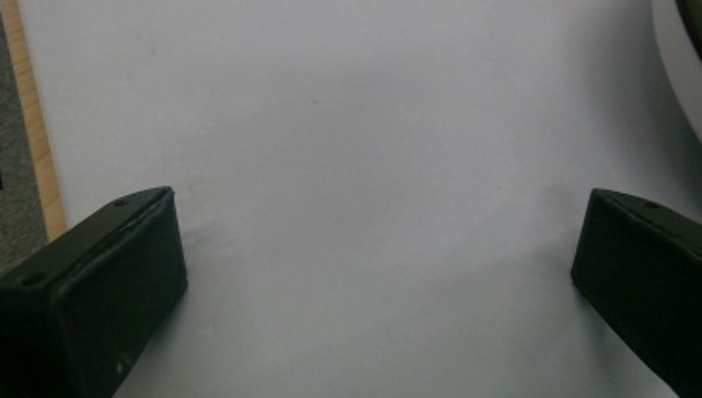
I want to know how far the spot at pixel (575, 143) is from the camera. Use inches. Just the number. 5.3
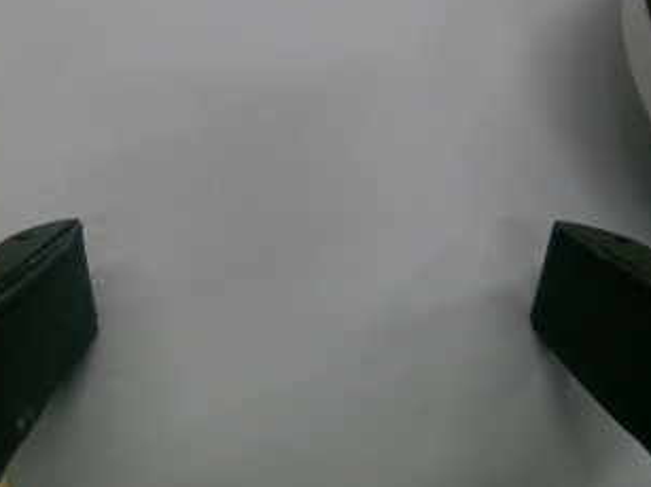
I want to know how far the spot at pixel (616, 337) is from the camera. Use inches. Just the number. 3.1
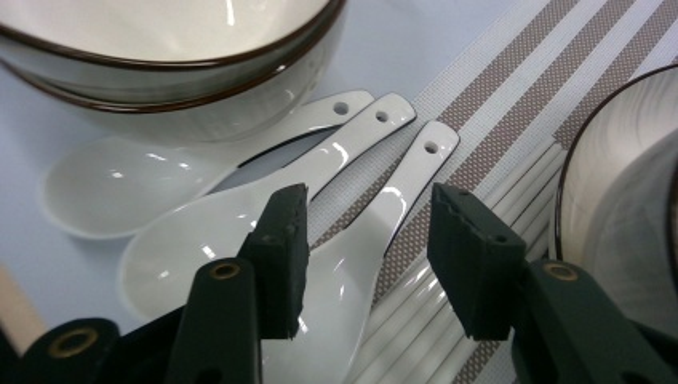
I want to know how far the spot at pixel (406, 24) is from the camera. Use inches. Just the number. 7.1
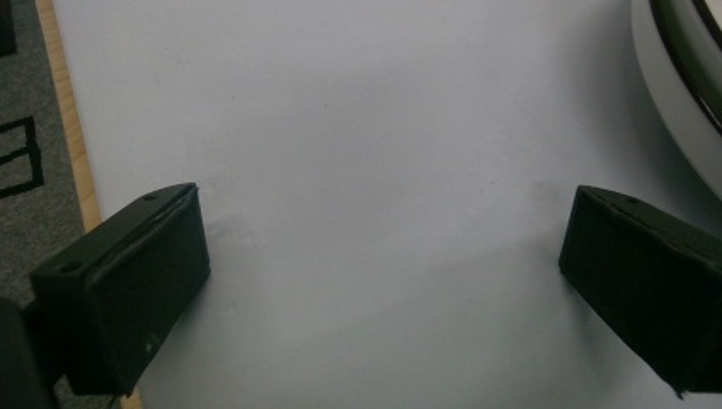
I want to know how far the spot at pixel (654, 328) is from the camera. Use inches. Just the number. 2.6
